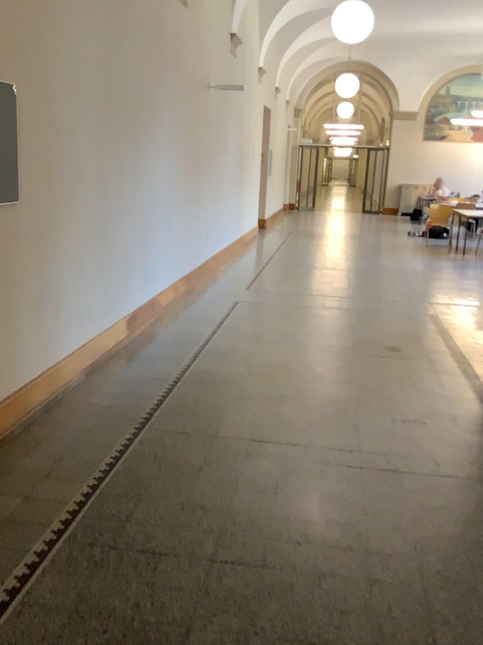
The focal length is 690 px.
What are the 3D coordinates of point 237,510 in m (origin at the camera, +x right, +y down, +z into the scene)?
(-0.02, 0.83, 3.08)

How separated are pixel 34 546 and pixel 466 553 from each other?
1.73 meters

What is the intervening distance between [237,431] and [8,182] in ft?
5.99

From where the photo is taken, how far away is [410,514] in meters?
3.15

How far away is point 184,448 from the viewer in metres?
3.71

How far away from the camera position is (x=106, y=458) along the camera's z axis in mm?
3528

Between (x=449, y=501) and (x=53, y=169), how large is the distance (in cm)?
281

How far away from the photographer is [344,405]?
4458 mm

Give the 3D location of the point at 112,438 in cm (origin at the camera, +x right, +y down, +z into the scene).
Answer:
(-70, 63, 378)

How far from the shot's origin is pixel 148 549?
2.74 metres

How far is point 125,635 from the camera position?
7.39ft

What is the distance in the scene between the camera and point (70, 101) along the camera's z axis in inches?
165

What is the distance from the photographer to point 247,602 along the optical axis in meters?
2.46

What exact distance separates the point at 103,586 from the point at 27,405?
1.67 meters

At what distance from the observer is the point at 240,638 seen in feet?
7.45

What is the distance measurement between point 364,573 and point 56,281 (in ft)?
8.35

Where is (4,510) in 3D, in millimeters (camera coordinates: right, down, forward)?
(-1015, 805, 2973)
